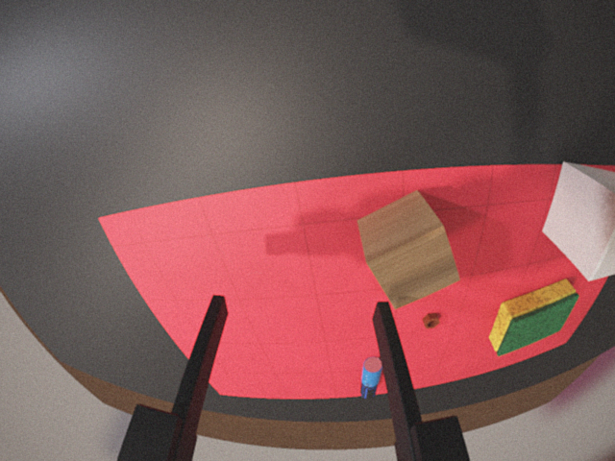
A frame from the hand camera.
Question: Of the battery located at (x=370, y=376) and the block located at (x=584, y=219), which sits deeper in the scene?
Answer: the battery

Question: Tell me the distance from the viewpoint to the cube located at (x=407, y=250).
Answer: ~11.5 cm

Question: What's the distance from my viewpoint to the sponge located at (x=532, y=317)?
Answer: ~16.2 cm

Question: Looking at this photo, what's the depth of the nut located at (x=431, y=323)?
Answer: ~19.7 cm

